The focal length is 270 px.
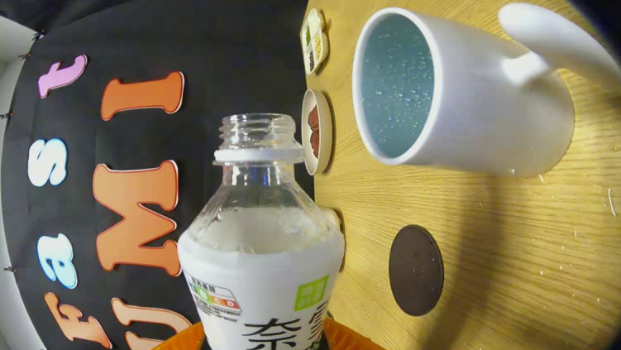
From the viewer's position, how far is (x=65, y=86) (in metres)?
0.656

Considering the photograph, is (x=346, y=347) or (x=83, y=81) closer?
(x=346, y=347)

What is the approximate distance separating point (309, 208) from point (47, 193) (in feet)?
3.433

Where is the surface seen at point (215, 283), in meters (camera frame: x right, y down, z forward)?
(-0.028, 0.038, 0.072)

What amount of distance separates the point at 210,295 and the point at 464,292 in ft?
0.632

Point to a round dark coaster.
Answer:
(417,270)

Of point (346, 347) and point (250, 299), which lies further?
point (346, 347)

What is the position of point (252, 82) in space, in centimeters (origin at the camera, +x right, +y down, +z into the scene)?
(-15.3, -30.7, 72.3)

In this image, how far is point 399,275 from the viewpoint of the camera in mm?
267

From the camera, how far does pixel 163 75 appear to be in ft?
2.285

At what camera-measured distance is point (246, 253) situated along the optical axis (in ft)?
0.242

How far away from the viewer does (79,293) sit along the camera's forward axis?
0.593m

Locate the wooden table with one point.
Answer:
(522,285)

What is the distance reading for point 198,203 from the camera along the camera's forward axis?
2.192ft

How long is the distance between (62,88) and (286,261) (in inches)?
45.69

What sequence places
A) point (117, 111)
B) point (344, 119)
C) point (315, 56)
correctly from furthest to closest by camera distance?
1. point (117, 111)
2. point (315, 56)
3. point (344, 119)

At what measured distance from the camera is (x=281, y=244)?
7.8cm

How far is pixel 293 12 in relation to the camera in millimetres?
766

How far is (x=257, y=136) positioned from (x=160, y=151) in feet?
2.313
